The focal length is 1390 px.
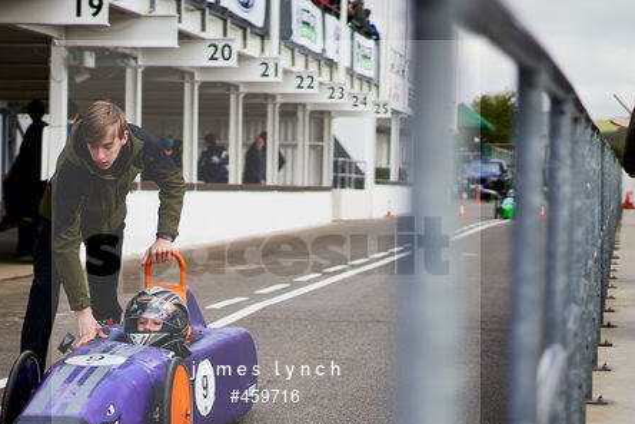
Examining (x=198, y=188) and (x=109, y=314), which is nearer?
(x=109, y=314)

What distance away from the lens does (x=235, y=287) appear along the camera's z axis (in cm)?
1561

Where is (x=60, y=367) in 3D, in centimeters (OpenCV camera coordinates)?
(-97, 59, 522)

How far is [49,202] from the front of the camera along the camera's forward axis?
5.91m

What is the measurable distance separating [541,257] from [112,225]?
340 centimetres

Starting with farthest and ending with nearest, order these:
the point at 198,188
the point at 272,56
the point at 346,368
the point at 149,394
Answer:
1. the point at 272,56
2. the point at 198,188
3. the point at 346,368
4. the point at 149,394

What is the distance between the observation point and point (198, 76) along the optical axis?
1154 inches

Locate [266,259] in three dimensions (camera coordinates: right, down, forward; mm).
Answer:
(-804, 758, 22004)

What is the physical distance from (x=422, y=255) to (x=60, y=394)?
3727 mm

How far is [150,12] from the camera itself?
21102 millimetres

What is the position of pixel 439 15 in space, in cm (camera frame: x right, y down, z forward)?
(13, -21, 150)

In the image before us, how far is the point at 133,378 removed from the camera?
5230mm

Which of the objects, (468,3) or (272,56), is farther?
(272,56)

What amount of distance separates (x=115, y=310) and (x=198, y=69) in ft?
76.4

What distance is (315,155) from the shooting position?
47.5m

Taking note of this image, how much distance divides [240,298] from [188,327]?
8.02m

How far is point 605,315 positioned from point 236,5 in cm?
1709

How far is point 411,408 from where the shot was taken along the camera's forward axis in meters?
1.45

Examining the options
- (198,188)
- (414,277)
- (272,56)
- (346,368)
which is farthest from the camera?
(272,56)

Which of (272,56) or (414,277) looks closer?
(414,277)

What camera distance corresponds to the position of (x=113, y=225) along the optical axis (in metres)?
5.98

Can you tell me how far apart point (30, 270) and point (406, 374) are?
1780cm

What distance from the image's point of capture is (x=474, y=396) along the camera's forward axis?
7431 millimetres
